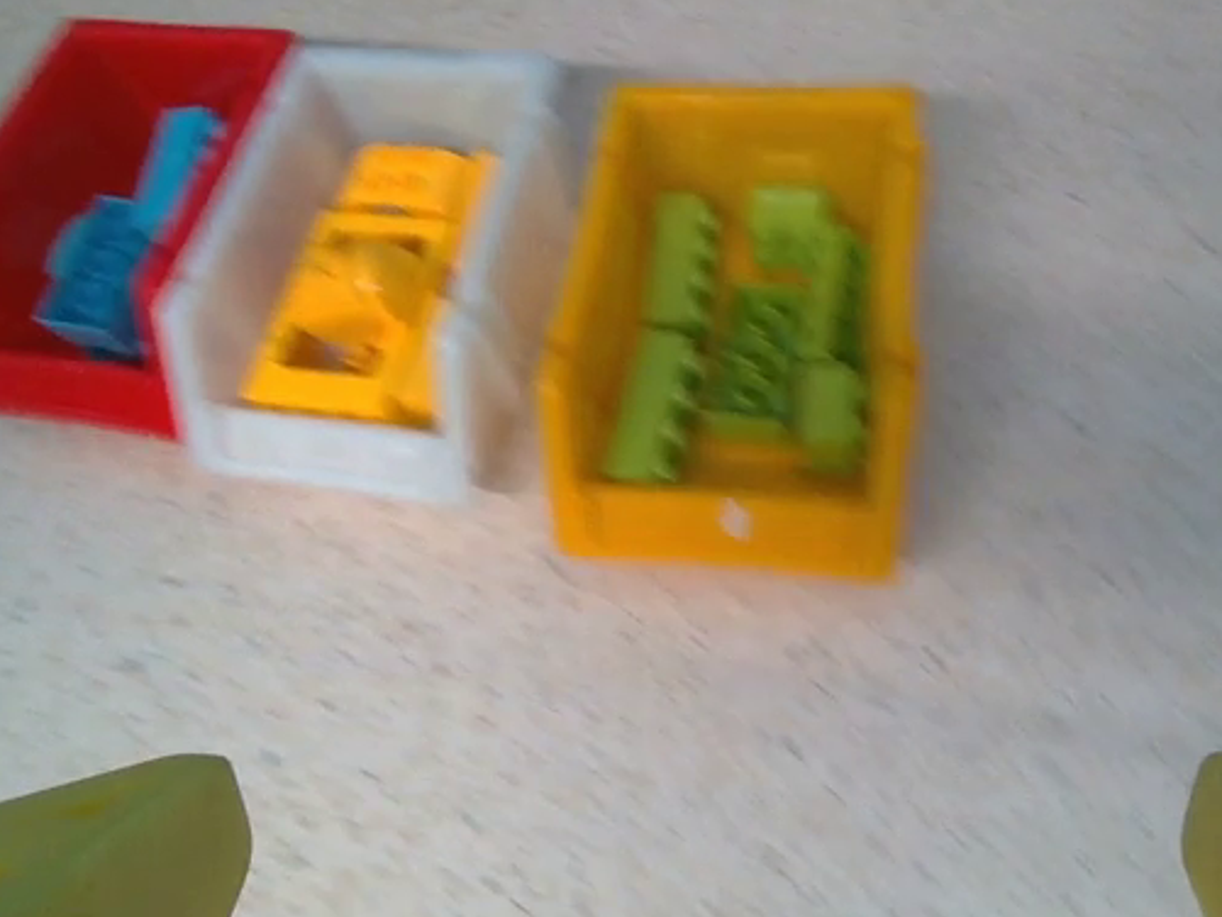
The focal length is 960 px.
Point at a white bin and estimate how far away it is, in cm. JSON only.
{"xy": [330, 452], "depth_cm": 35.8}
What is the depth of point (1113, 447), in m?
0.36
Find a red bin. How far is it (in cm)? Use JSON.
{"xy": [50, 379], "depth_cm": 38.9}
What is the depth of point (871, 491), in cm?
31.0
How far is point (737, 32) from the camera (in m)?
0.49
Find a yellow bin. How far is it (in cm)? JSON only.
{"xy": [732, 525], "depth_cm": 32.7}
